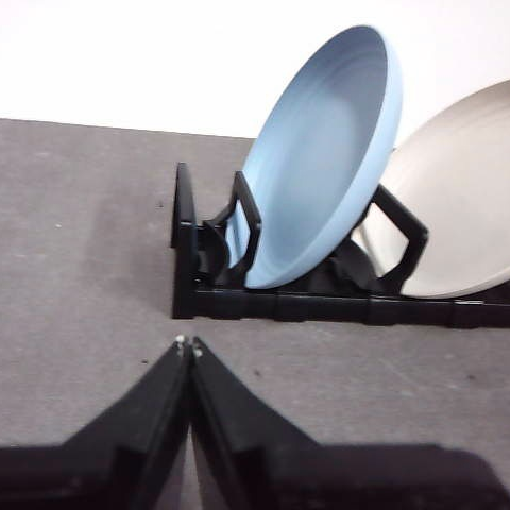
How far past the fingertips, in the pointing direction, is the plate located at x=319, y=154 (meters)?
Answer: 0.264 meters
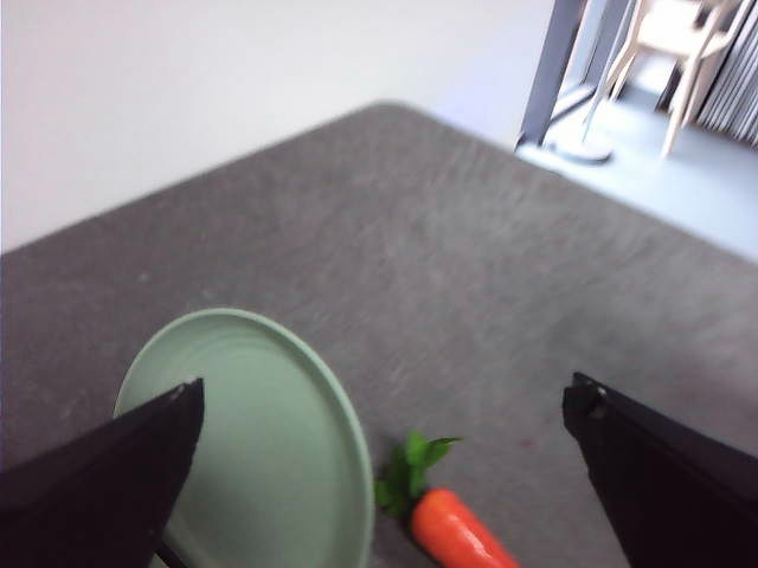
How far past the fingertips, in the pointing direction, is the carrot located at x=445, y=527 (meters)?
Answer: 0.178 meters
